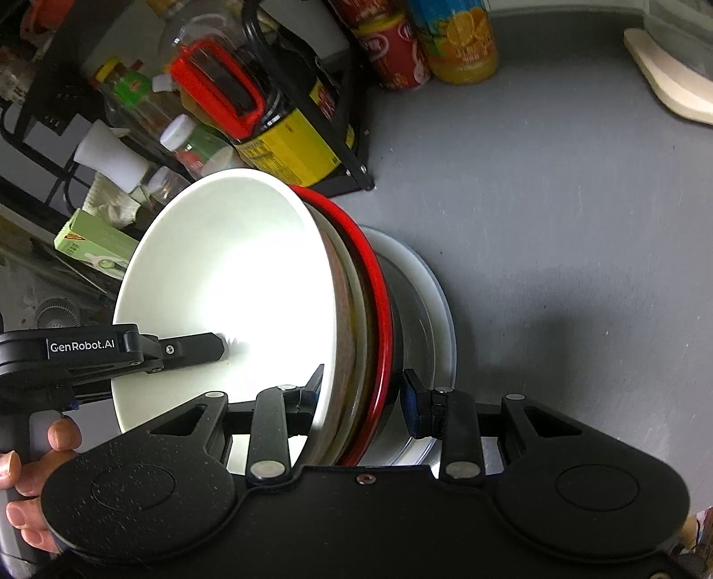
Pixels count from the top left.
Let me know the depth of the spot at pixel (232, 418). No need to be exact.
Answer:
85 mm
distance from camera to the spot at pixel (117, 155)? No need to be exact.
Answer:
275 mm
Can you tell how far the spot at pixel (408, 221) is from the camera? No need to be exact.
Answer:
265 mm
